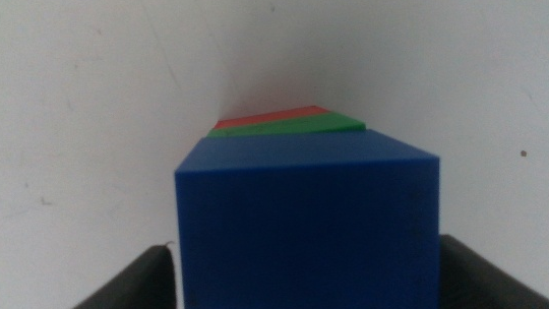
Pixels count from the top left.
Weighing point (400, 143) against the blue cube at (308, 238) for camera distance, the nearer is the blue cube at (308, 238).
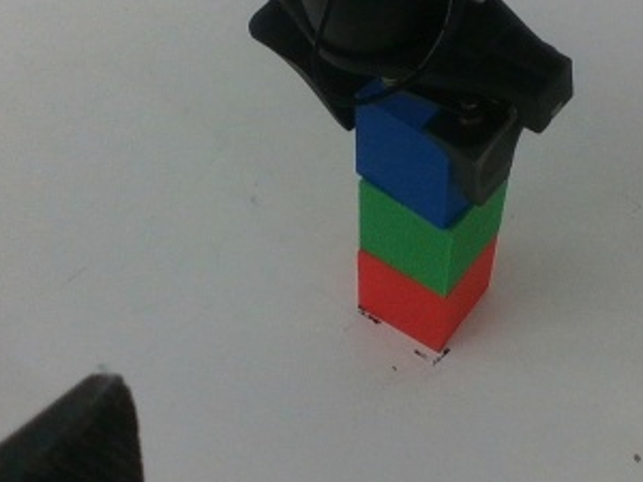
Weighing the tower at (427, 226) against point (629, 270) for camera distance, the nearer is the tower at (427, 226).
